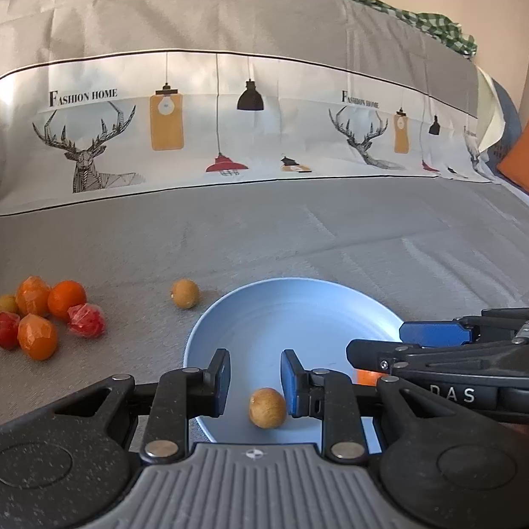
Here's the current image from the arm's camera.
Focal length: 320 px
> Would it be wrong to say the lone longan at (185, 293) is in the left half of the picture?
Options: yes | no
no
> If this photo is mirrored horizontally, which side of the lone longan at (185, 293) will the brown longan at (268, 407) be on, right or left?
Options: left | right
left
> If this photo were rotated 90 degrees clockwise, would the printed deer cover at (95, 145) end up nearer the top or bottom?
Options: bottom | top
top
